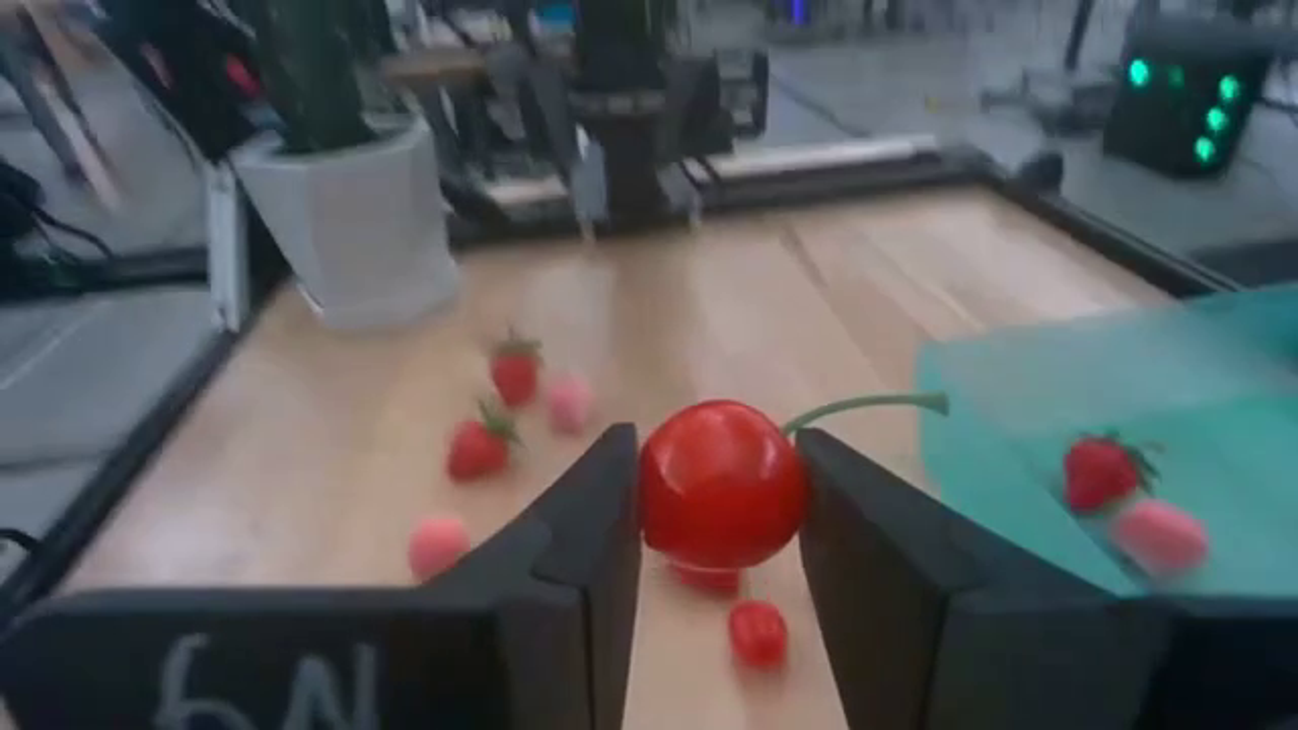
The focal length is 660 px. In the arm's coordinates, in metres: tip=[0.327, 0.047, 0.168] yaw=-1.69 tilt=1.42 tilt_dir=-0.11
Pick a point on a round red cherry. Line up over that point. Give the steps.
Round red cherry: pixel (723, 487)
Where the gripper would land: (711, 475)
Error right in the image ≈ 0.001 m
Error up in the image ≈ -0.014 m
Image right, in the arm's axes = (cos(yaw), sin(yaw)) = (cos(-1.69), sin(-1.69)) = (-0.119, -0.993)
Image up, in the arm's axes = (-sin(yaw), cos(yaw)) = (0.993, -0.119)
Move = error right · image right + error up · image up = 0.001 · (-0.119, -0.993) + (-0.014) · (0.993, -0.119) = (-0.014, 0.001) m
New position = tip + move = (0.327, 0.047) + (-0.014, 0.001) = (0.313, 0.048) m
Distance to move = √((-0.014)² + 0.001²) = 0.014 m
Lined up before moving (within 0.02 m)? 0.014 < 0.02, so yes
